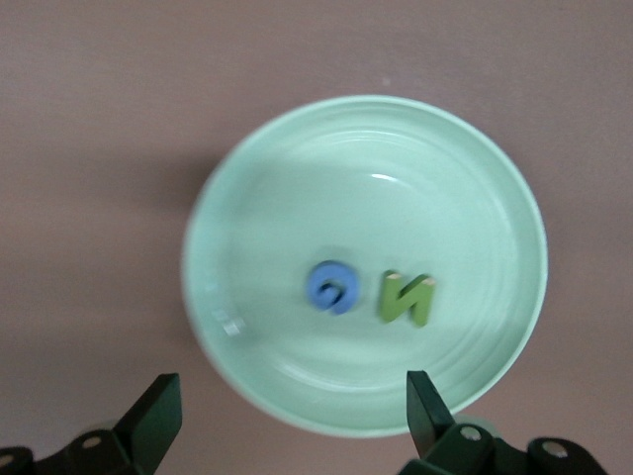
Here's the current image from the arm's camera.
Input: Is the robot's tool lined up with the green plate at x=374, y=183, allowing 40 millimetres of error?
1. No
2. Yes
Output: 1. No
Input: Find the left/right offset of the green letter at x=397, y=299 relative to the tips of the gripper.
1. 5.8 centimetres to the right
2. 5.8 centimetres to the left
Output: 1. 5.8 centimetres to the right
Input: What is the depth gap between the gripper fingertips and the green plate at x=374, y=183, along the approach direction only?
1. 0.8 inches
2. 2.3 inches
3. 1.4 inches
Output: 2. 2.3 inches
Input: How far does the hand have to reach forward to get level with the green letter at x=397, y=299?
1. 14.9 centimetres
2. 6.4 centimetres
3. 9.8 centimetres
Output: 2. 6.4 centimetres
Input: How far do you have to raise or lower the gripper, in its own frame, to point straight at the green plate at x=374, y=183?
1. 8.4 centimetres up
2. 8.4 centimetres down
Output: 1. 8.4 centimetres up
